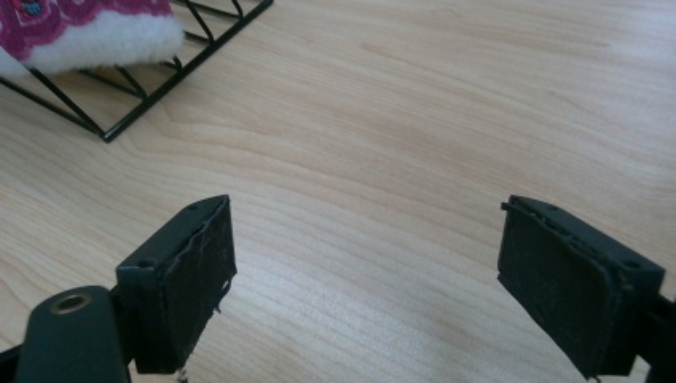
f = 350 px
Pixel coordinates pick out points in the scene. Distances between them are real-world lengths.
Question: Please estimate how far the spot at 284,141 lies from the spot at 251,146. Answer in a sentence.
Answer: I get 0.018 meters.

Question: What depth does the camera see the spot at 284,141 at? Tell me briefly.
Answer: Roughly 0.187 meters from the viewpoint.

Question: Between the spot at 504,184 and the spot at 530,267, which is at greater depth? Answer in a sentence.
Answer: The spot at 504,184 is further away.

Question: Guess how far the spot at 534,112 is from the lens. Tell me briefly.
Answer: Looks like 0.186 meters.

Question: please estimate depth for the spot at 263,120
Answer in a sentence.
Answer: It's about 0.196 meters away.

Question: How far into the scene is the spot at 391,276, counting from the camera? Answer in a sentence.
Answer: The camera is 0.144 meters from the spot at 391,276.

